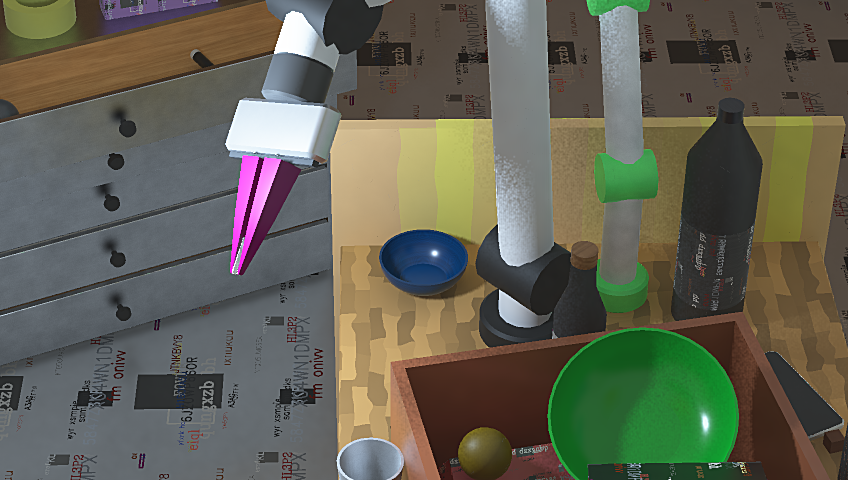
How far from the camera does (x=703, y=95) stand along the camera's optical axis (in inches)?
172.26

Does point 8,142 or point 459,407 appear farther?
point 8,142

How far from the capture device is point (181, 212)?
367.3 centimetres

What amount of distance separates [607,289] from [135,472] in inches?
47.32

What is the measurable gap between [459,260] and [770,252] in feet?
1.320

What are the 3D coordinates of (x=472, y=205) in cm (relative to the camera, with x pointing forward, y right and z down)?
(266.9, 6.1, -4.4)

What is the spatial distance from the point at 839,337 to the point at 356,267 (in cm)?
60.6

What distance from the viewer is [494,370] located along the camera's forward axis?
230.2cm

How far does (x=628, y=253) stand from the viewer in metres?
2.565

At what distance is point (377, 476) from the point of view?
91.27 inches

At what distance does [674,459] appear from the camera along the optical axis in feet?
7.305

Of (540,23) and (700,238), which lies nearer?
(540,23)

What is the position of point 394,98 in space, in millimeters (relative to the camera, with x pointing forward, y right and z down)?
(4358, -61, -292)

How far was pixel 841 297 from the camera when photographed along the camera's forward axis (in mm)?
3872

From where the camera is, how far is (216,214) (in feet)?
12.174

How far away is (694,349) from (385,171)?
560 mm

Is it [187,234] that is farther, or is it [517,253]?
[187,234]
